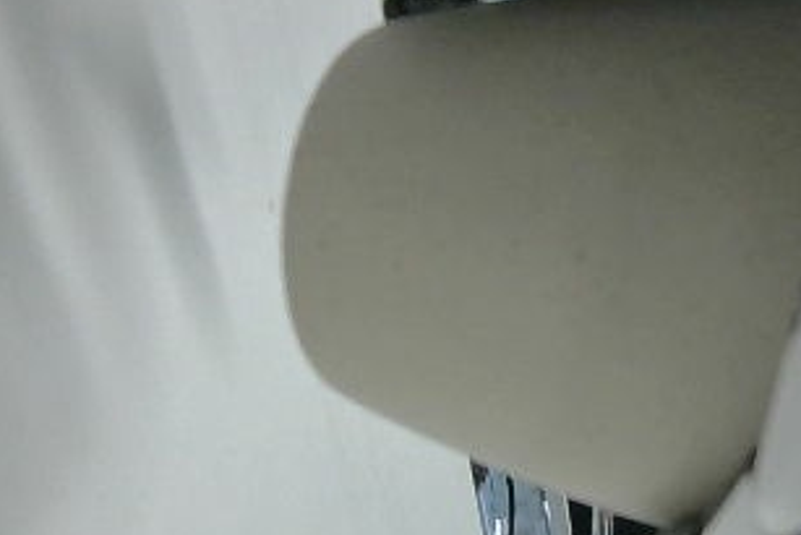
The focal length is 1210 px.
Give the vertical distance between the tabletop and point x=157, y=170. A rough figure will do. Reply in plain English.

Measured up from the tabletop, point x=157, y=170 is at 0 cm.

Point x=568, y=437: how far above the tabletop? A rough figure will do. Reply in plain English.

Measured up from the tabletop, point x=568, y=437 is at 12 cm.

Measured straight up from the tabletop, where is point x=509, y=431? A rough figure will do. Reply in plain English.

Point x=509, y=431 is 11 cm above the tabletop.

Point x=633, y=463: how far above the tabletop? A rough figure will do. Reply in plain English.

Point x=633, y=463 is 12 cm above the tabletop.

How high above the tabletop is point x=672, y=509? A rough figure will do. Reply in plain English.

Measured up from the tabletop, point x=672, y=509 is at 12 cm.

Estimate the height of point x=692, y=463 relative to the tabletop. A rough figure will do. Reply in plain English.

Point x=692, y=463 is 13 cm above the tabletop.

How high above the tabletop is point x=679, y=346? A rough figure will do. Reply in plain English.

Relative to the tabletop, the height of point x=679, y=346 is 13 cm.

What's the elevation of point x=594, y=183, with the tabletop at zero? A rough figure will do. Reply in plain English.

Relative to the tabletop, the height of point x=594, y=183 is 12 cm.

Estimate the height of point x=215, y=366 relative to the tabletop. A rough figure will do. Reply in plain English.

Measured up from the tabletop, point x=215, y=366 is at 0 cm.

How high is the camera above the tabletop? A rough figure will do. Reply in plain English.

The lens's height over the tabletop is 13 cm.

